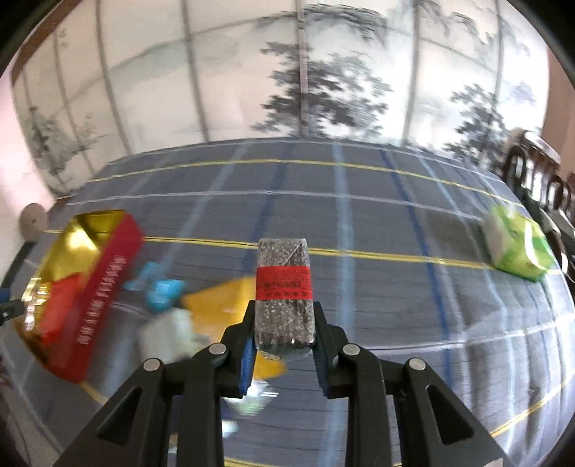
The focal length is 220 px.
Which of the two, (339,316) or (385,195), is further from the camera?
(385,195)

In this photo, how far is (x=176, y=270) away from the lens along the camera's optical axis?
0.761 ft

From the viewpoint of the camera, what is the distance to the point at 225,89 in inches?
29.97

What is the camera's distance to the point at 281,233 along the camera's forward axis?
0.26 m

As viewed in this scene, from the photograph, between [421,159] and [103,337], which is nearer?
[103,337]

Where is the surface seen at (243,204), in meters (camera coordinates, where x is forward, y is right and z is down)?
(0.306, -0.056, -0.062)

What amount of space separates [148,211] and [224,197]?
0.14m

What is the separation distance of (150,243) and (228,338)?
249 millimetres

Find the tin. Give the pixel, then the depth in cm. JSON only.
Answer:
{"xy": [104, 287], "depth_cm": 19.2}

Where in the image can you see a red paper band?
[284, 283]

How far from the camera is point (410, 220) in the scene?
269 mm

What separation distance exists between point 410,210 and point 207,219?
29.4cm

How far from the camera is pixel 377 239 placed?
0.25 m

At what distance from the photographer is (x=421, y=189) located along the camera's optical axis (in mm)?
324

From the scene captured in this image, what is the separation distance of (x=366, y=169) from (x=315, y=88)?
2.001 ft

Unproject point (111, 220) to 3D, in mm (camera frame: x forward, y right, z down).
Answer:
(259, -261, -43)

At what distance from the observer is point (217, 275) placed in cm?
22.6

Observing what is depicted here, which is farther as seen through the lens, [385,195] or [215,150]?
[215,150]

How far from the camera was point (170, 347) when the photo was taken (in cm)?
15.0
